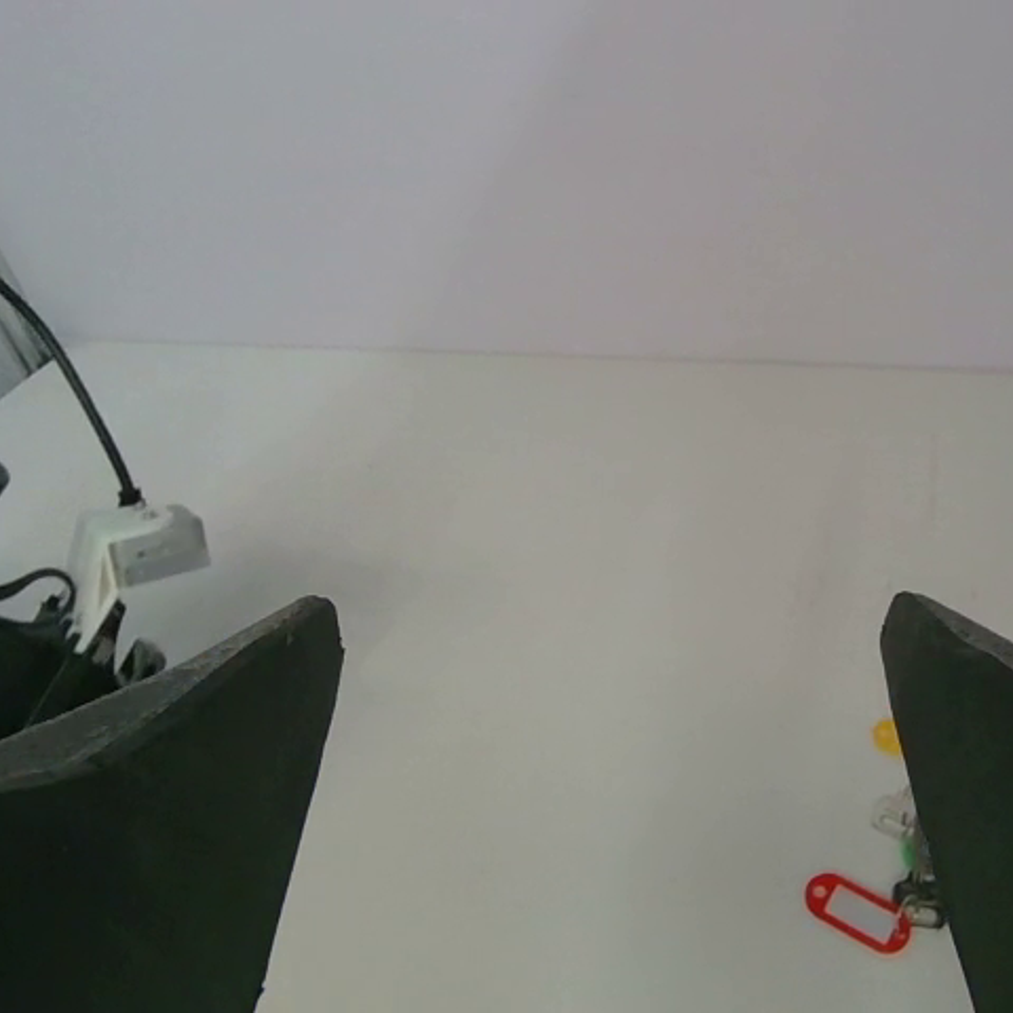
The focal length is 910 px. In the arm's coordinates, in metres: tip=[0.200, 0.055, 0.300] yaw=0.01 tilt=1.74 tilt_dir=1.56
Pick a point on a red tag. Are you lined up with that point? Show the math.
Red tag: at (845, 906)
Where the gripper would land if lowered straight down: below the picture
Gap right in the picture ≈ 0.068 m
Gap up in the picture ≈ 0.087 m
Picture right, in the arm's axes = (cos(yaw), sin(yaw)) = (cos(0.01), sin(0.01)) = (1.000, 0.010)
Picture up, in the arm's axes = (-sin(yaw), cos(yaw)) = (-0.010, 1.000)
Move = gap right × picture right + gap up × picture up = 0.068 × (1.000, 0.010) + 0.087 × (-0.010, 1.000) = (0.067, 0.088) m
Target = tip + move = (0.200, 0.055) + (0.067, 0.088) = (0.267, 0.143) m
Length of the move = √(0.067² + 0.088²) = 0.111 m
Lined up (within 0.02 m)? 0.111 ≥ 0.02, so no
